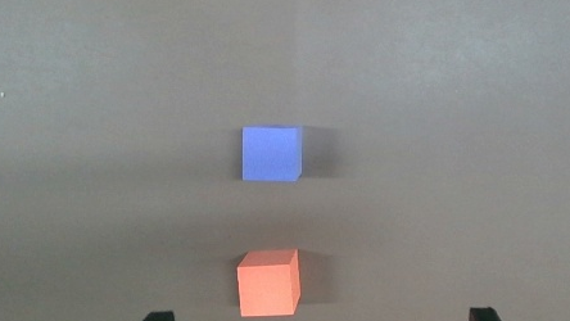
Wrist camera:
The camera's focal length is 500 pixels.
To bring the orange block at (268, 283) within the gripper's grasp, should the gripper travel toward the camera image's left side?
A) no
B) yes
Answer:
B) yes
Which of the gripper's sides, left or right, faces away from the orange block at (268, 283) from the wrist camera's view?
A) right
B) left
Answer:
A) right
